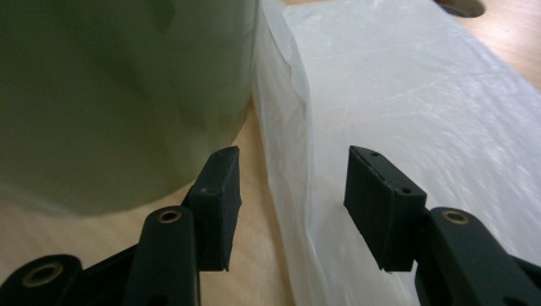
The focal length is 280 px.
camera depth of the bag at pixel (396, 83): 19 cm
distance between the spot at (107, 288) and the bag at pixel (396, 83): 20 cm
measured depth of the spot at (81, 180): 11 cm
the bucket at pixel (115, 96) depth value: 9 cm
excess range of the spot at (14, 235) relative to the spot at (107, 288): 7 cm
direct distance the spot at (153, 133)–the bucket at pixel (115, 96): 2 cm
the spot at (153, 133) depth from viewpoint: 11 cm
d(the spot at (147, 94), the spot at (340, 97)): 12 cm
